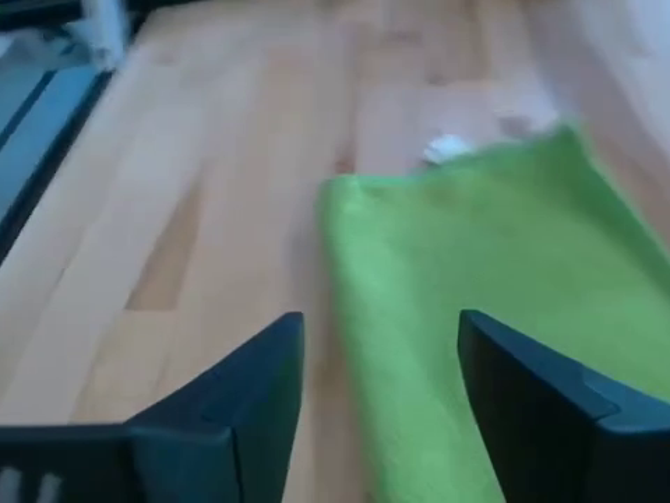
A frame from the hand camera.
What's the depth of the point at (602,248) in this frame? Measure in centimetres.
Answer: Approximately 22.3 centimetres
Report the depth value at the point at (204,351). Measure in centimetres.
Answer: Approximately 23.1 centimetres
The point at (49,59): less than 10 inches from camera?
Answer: No
